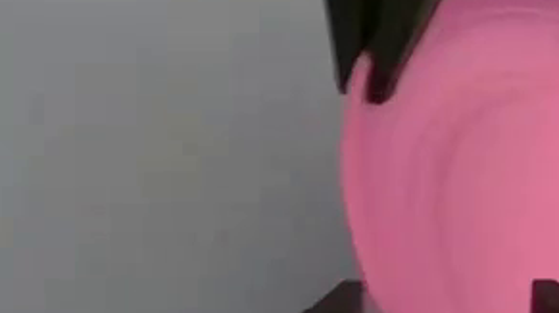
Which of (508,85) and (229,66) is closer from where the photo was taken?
(508,85)

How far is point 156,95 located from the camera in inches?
11.02

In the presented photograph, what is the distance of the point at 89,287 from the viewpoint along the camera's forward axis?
0.778 feet

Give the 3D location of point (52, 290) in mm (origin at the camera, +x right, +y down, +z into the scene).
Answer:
(-80, 49, 237)

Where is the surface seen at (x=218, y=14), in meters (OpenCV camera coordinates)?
(-0.027, -0.066, 0.303)

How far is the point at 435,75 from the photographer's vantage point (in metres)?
0.159

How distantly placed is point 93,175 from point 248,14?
0.104m

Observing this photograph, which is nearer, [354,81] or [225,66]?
[354,81]

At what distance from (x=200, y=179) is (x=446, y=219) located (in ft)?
0.435

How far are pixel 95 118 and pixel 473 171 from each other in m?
0.173

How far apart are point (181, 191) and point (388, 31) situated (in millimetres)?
141

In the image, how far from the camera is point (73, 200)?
0.255 metres

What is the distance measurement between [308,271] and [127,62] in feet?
0.408

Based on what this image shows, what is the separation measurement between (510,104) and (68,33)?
0.679ft

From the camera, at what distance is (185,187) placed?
258 millimetres

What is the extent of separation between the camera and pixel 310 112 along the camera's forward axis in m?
0.276

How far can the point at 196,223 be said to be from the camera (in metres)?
0.250

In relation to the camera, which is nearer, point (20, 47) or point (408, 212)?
point (408, 212)

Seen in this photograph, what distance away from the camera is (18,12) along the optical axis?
302 mm

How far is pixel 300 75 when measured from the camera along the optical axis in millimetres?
286

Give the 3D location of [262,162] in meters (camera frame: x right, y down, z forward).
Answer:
(-0.006, 0.003, 0.263)

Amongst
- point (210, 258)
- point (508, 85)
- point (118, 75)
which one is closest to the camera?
point (508, 85)

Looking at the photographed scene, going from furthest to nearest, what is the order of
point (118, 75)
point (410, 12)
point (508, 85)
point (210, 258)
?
point (118, 75), point (210, 258), point (508, 85), point (410, 12)
